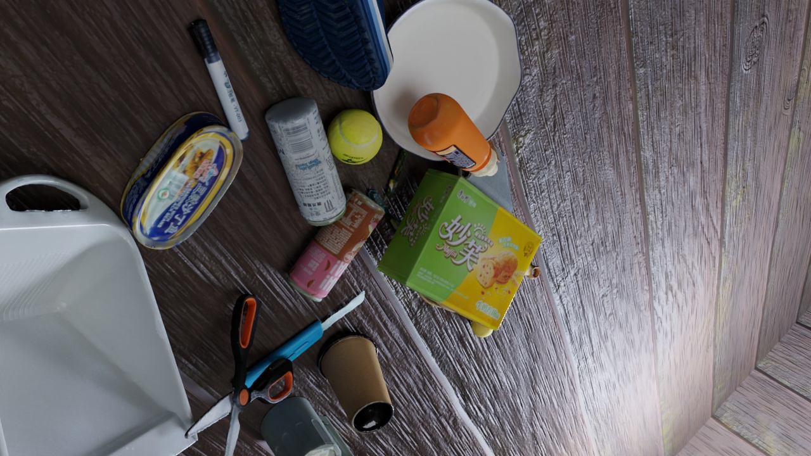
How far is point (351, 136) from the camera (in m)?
0.66
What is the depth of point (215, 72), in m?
0.59
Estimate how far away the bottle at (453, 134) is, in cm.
71.2
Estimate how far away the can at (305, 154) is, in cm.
67.3
